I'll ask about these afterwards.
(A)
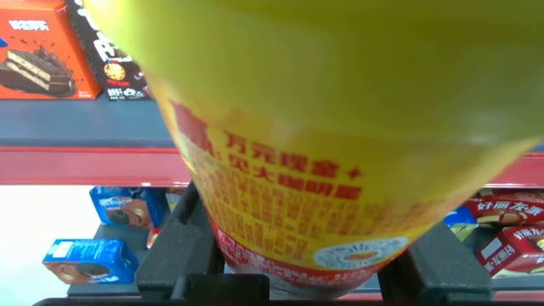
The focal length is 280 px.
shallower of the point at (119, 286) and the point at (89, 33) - the point at (89, 33)
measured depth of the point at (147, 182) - 0.287m
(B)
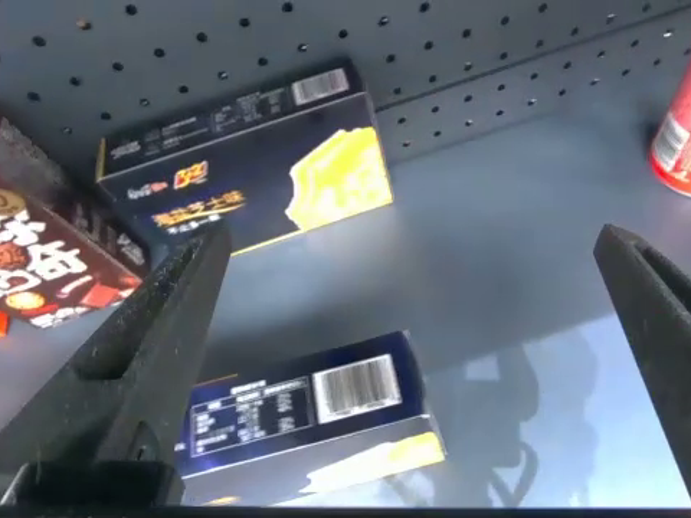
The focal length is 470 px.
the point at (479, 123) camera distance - 0.348m
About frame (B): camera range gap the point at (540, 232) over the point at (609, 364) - 0.053m
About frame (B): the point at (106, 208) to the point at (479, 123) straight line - 0.271m
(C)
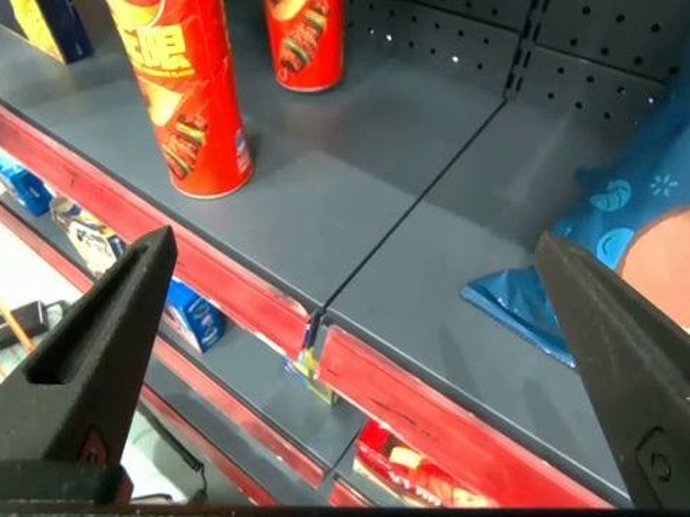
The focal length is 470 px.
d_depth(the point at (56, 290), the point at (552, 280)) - 1.225m
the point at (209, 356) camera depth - 0.736m
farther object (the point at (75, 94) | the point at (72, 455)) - the point at (75, 94)
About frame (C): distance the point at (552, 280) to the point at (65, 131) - 0.448m
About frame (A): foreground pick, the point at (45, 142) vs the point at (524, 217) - the point at (45, 142)
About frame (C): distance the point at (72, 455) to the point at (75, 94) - 0.489m
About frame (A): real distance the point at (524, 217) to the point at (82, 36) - 0.925m
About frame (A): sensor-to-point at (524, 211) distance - 0.657m
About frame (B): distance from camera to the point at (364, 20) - 0.271m
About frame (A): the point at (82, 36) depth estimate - 0.272m
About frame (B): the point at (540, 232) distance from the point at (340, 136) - 0.145m
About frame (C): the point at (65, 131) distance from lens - 0.421m
